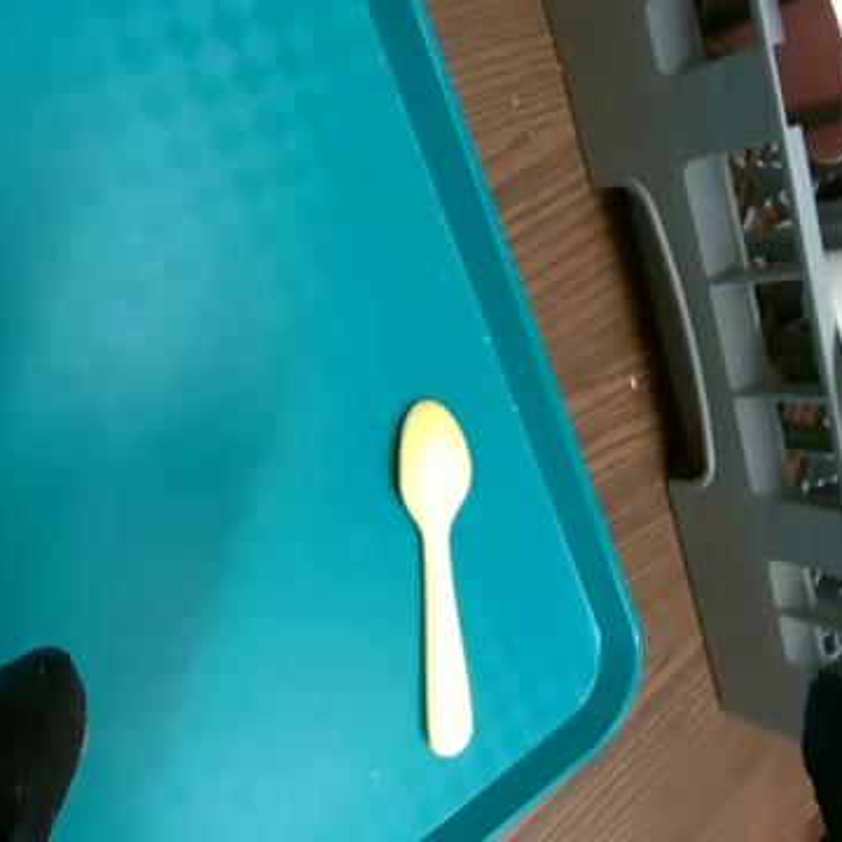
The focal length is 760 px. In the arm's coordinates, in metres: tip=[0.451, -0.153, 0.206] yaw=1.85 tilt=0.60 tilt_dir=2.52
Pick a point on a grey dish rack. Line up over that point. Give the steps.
Grey dish rack: at (826, 585)
Going straight down, the gripper lands at: (172, 462)
Gap right in the image ≈ 0.279 m
Gap up in the image ≈ -0.068 m
Image right, in the arm's axes = (cos(yaw), sin(yaw)) = (cos(1.85), sin(1.85)) = (-0.276, 0.961)
Image up, in the arm's axes = (-sin(yaw), cos(yaw)) = (-0.961, -0.276)
Move = gap right × image right + gap up × image up = 0.279 × (-0.276, 0.961) + (-0.068) × (-0.961, -0.276) = (-0.012, 0.287) m
New position = tip + move = (0.451, -0.153) + (-0.012, 0.287) = (0.439, 0.134) m
Length of the move = √((-0.012)² + 0.287²) = 0.287 m
Lined up before the move (within 0.02 m)? 0.287 ≥ 0.02, so no
